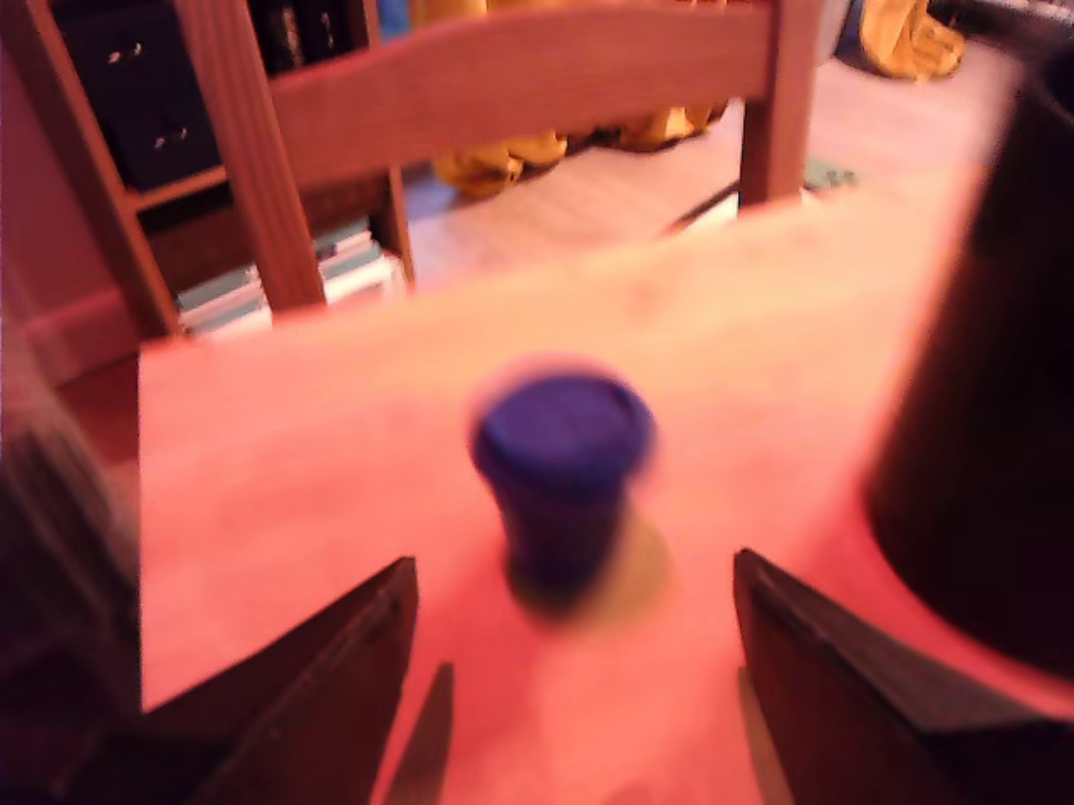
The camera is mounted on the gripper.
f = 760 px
### To grasp the dark blue coffee capsule, what opening width is needed?
3.0 centimetres.

### What's the z-distance of the cup from the camera?
13.2 centimetres.

### how long is the dark blue coffee capsule actually, not in the image
4.5 centimetres.

